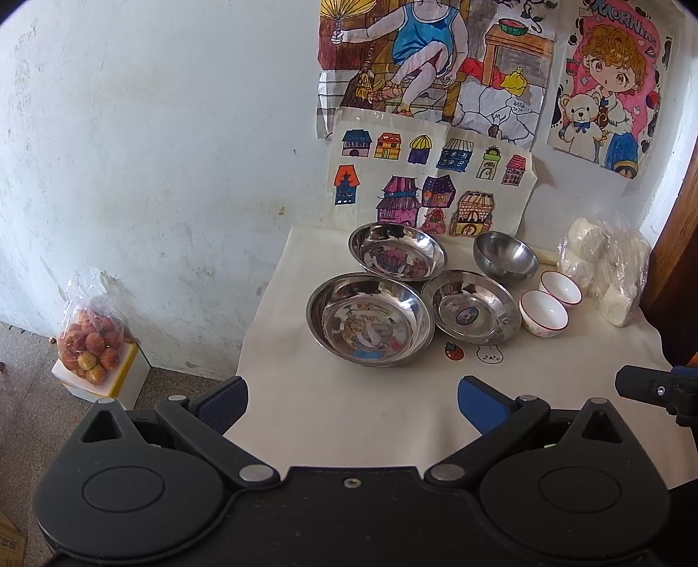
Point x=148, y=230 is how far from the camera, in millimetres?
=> 639 mm.
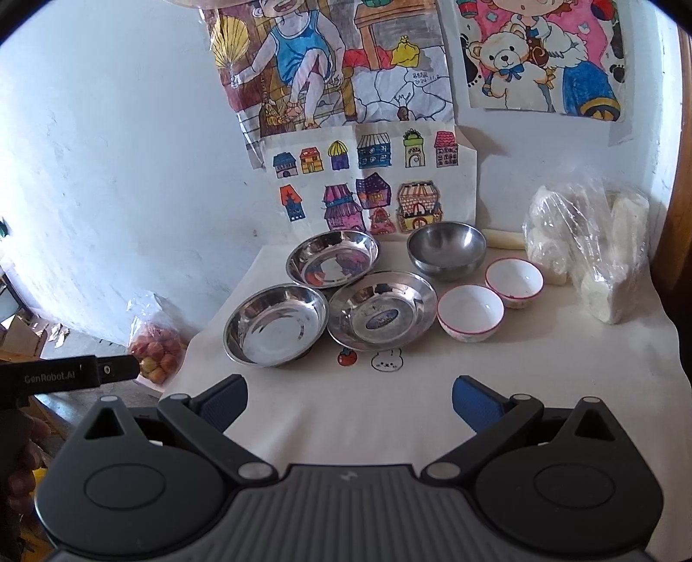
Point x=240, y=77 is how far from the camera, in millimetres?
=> 423 mm.
